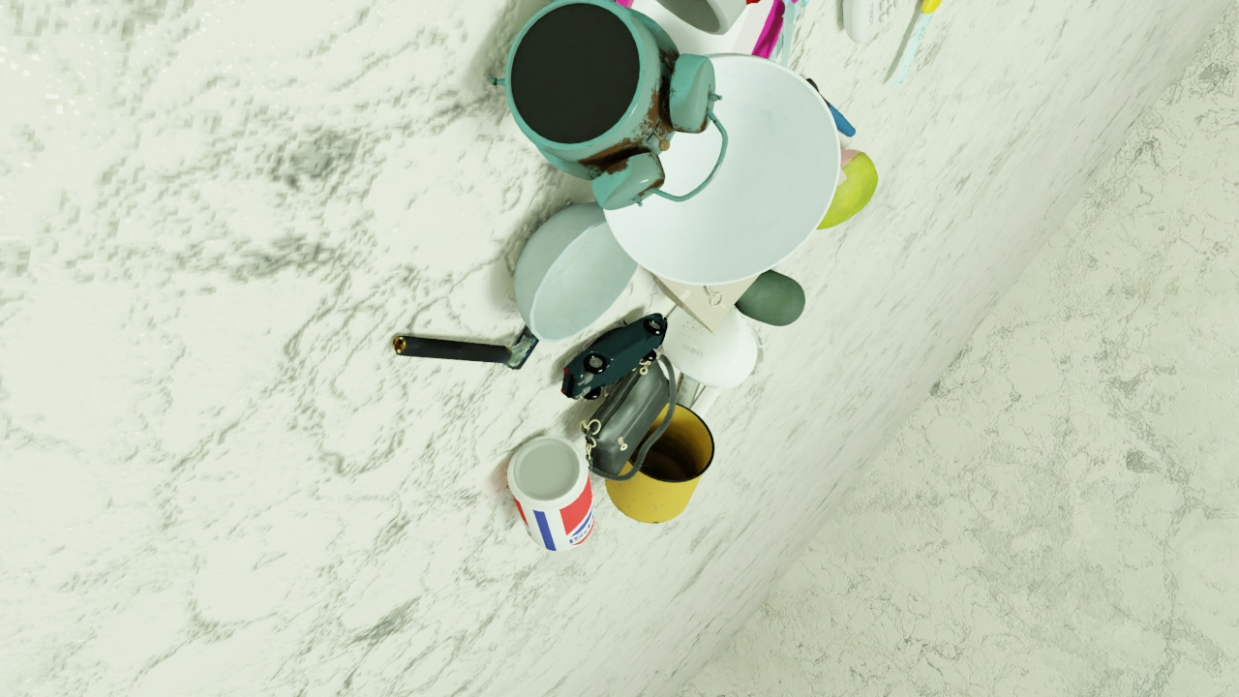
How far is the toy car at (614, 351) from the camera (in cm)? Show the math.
Opposite edges: (562, 393), (664, 317)
True size parallel to the image plane ≈ 10.8 cm
Size in pixels = √((664 − 562)² + (393 − 317)²) = 127 px
Focal length ≈ 890 px
Distance from the camera = focal length × true size / size in pixels = 890 × 10.8 / 127 = 75.7 cm
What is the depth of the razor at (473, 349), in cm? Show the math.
Opposite edges: (394, 350), (538, 341)
True size parallel to the image plane ≈ 9.8 cm
Size in pixels = √((538 − 394)² + (350 − 341)²) = 144 px
Distance from the camera = focal length × true size / size in pixels = 890 × 9.8 / 144 = 60.6 cm
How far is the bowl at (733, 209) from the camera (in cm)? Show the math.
Opposite edges: (803, 78), (666, 280)
True size parallel to the image plane ≈ 15.2 cm
Size in pixels = √((803 − 666)² + (280 − 78)²) = 244 px
Distance from the camera = focal length × true size / size in pixels = 890 × 15.2 / 244 = 55.4 cm
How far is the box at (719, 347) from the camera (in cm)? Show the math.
Opposite edges: (662, 348), (761, 348)
True size parallel to the image plane ≈ 9.7 cm
Size in pixels = 761 − 662 = 99 px
Distance from the camera = focal length × true size / size in pixels = 890 × 9.7 / 99 = 87.2 cm
